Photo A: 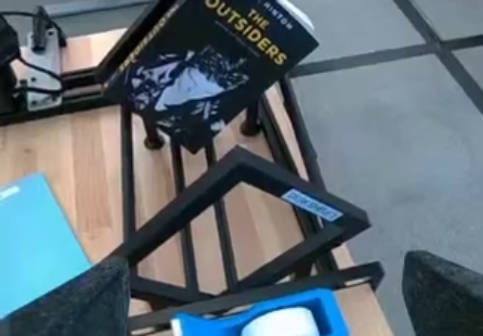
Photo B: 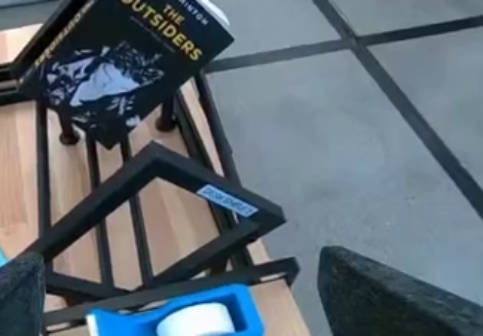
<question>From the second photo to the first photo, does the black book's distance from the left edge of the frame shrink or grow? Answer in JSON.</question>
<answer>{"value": "grow"}</answer>
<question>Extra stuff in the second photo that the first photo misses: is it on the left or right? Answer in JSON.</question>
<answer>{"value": "right"}</answer>
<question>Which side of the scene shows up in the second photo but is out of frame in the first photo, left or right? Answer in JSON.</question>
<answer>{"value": "right"}</answer>
